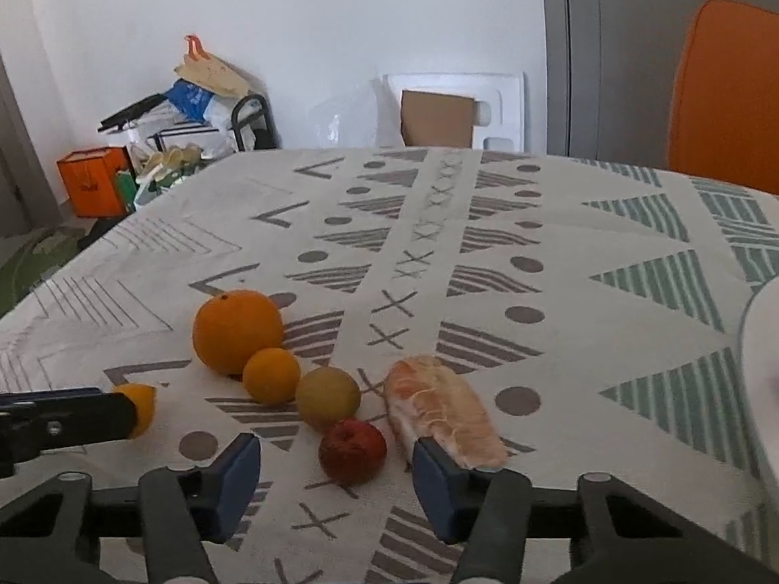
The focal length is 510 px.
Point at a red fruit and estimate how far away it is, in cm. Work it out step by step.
Position in the image: (352, 452)
Opposite edges: (321, 443), (383, 463)
Span in the image = sqrt((383 - 321)**2 + (463 - 443)**2) = 65 px
Physical span ~ 2.4 cm
Depth = focal length * physical span / span in the image = 510 * 2.4 / 65 = 18.8 cm
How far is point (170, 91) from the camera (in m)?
1.661
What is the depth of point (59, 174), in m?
2.346
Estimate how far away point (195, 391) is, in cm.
23.3
